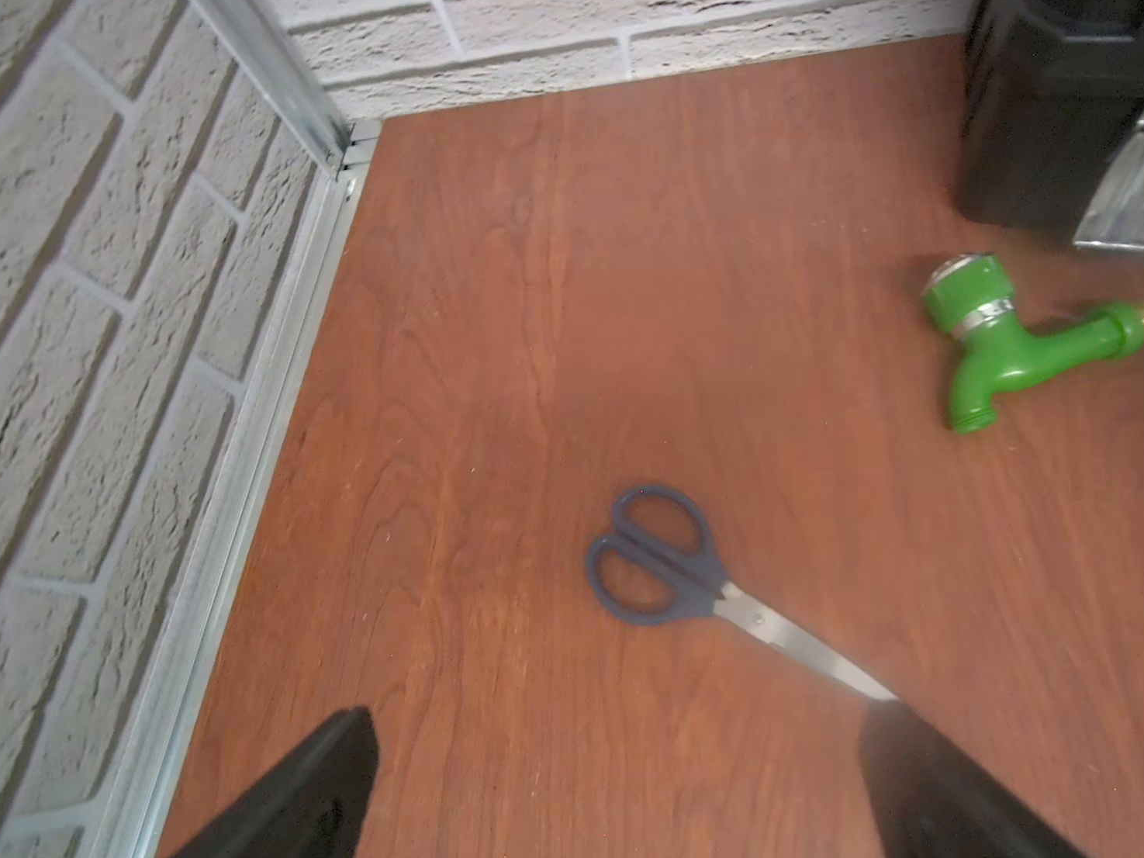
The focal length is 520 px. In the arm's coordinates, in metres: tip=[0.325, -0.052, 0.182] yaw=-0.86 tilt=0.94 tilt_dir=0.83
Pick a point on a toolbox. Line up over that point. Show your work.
Toolbox: pixel (1083, 67)
Going straight down, the gripper lands at: (684, 707)
Gap right in the image ~ 0.190 m
Gap up in the image ~ 0.230 m
Image right, in the arm's axes = (cos(yaw), sin(yaw)) = (cos(-0.86), sin(-0.86)) = (0.652, -0.758)
Image up, in the arm's axes = (-sin(yaw), cos(yaw)) = (0.758, 0.652)
Move = gap right * image right + gap up * image up = 0.190 * (0.652, -0.758) + 0.230 * (0.758, 0.652) = (0.298, 0.006) m
Target = tip + move = (0.325, -0.052) + (0.298, 0.006) = (0.623, -0.046) m
Length of the move = sqrt(0.298**2 + 0.006**2) = 0.298 m
Already lined up (within 0.02 m)? 0.298 >= 0.02, so no
